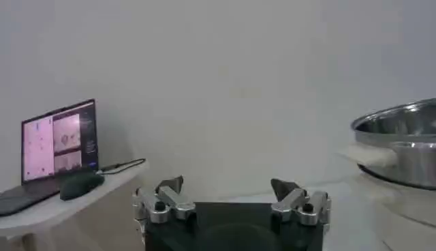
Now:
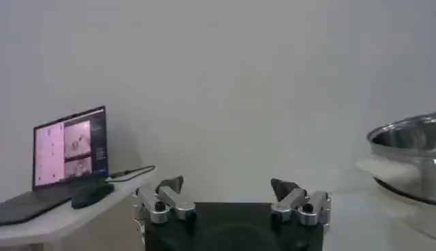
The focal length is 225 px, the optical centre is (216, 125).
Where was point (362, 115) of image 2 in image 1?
[348, 106]
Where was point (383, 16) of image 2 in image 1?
[369, 9]
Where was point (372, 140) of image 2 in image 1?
[356, 128]
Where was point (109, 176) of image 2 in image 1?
[99, 170]
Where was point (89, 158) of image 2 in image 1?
[79, 152]
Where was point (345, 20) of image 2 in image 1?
[332, 12]
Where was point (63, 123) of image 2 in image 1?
[51, 117]
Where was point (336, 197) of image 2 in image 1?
[324, 186]
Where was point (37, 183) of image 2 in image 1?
[26, 178]
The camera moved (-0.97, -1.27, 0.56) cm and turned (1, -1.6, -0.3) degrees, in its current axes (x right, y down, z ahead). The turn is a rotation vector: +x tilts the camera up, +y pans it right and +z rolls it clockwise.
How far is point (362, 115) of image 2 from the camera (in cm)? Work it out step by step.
Match in image 1: (348, 106)
Lens distortion: small
Without the rotation = (348, 106) rotated by (-1, 1.6, 0.3) degrees = (356, 110)
Disparity in x = 356 − 362 = -6 px, too small to triangulate
Depth by eye ≈ 64.6 cm
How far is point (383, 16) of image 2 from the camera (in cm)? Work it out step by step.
Match in image 1: (369, 9)
Lens distortion: small
Without the rotation = (369, 9) rotated by (-1, 1.6, 0.3) degrees = (378, 13)
Disparity in x = 378 − 383 = -5 px, too small to triangulate
Depth by eye ≈ 60.0 cm
